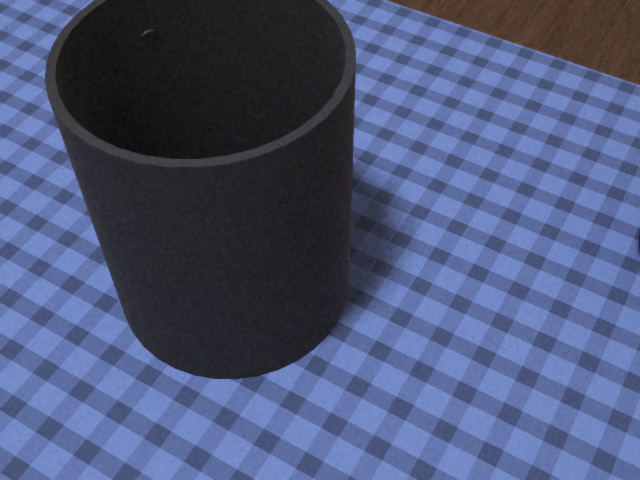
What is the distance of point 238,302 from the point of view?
10.53 inches

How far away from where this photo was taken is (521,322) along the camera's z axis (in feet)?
1.049

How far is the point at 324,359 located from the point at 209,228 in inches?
3.70

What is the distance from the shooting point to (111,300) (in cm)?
32.8

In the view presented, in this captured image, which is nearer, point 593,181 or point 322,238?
point 322,238

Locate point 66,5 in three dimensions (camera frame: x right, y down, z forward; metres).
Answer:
(-0.137, -0.127, 0.448)

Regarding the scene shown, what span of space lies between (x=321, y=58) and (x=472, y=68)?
0.517 feet

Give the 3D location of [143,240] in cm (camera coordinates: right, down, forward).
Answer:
(-5.3, 0.0, 24.7)

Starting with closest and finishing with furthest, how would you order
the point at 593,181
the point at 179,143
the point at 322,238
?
the point at 322,238, the point at 179,143, the point at 593,181

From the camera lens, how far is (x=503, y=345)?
0.313m

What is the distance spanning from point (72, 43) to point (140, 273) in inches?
2.92

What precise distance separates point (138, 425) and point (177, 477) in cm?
2.5

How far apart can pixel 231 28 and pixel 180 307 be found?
9.9 centimetres

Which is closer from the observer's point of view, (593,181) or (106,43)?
(106,43)

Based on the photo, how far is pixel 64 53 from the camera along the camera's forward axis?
9.88 inches

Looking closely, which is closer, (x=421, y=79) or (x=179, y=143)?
(x=179, y=143)

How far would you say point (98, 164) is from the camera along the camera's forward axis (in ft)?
0.747

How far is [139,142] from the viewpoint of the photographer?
0.311 meters

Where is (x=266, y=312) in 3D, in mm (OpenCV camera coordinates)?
(-18, 24, 276)

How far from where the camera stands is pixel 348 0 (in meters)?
0.449

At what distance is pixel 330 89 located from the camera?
28.0 centimetres

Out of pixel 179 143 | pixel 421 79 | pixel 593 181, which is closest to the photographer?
pixel 179 143

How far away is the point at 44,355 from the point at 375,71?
0.684ft
